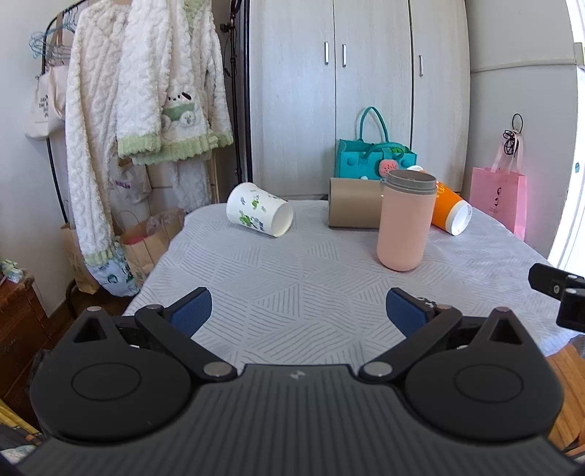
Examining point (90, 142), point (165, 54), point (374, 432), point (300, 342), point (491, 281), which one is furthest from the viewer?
point (90, 142)

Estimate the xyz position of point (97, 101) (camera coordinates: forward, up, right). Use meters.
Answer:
(0.632, 0.397, -0.633)

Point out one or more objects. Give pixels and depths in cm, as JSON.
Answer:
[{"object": "table", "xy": [292, 278], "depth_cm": 30.3}, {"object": "white cup", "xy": [257, 214], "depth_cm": 37.9}, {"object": "brown cup", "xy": [352, 207], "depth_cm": 39.2}, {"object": "orange cup", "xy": [448, 212], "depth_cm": 38.7}, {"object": "pink cup", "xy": [404, 223], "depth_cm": 28.3}]

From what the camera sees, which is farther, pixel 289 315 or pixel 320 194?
pixel 320 194

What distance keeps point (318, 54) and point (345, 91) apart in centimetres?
19.0

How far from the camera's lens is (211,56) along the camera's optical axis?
807 mm

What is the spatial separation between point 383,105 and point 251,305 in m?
1.045

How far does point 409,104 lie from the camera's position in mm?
1028

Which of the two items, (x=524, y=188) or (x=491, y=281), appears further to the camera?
(x=524, y=188)

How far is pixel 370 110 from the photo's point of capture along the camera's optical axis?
1017mm

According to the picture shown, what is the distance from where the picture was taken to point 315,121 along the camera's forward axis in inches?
40.61

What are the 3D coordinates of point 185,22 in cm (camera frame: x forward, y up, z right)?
(59.2, 60.4, -32.7)

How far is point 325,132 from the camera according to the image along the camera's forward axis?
1053 millimetres

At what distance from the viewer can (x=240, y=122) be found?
108.5 centimetres

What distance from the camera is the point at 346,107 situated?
1017 millimetres

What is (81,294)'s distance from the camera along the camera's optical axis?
42.01 inches

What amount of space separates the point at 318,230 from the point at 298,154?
727 mm

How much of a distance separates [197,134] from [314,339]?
0.700 meters
